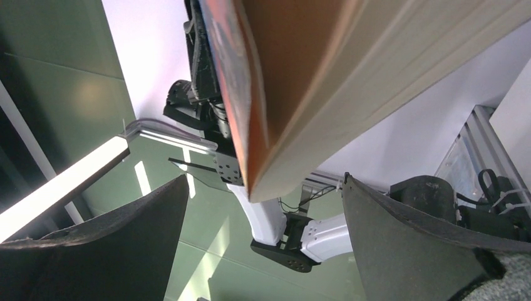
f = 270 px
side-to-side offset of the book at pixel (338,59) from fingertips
right: 2.0 centimeters
